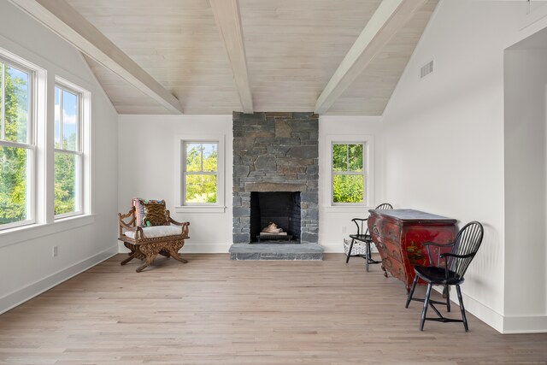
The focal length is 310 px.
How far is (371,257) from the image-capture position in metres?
5.10

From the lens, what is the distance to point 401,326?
2.78 meters

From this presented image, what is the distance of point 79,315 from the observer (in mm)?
2977

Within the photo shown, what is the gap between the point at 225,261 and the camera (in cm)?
495

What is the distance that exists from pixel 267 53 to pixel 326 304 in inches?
129

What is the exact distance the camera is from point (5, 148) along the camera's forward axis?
10.5 ft

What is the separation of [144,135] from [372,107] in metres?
3.98

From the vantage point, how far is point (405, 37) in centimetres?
407

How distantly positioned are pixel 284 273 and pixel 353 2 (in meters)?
3.51

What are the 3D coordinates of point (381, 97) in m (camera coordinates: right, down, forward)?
(1.78, -1.39, 5.13)

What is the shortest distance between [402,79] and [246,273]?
3.64 m

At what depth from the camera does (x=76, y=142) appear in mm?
4488

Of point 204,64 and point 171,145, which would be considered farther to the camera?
point 171,145

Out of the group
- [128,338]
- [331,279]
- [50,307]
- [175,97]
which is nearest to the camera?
[128,338]

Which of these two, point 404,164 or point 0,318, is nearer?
point 0,318

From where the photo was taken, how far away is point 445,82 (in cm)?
352

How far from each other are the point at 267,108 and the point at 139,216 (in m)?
2.71

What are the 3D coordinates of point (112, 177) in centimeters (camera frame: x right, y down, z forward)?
(-272, -9, 526)

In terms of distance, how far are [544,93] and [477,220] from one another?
1224 millimetres

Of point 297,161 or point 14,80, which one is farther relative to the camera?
point 297,161

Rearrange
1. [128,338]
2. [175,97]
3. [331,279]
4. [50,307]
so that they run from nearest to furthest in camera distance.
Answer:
[128,338] → [50,307] → [331,279] → [175,97]

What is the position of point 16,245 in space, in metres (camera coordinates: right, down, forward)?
(-2.61, 0.64, 3.17)

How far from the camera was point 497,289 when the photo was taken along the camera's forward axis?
108 inches
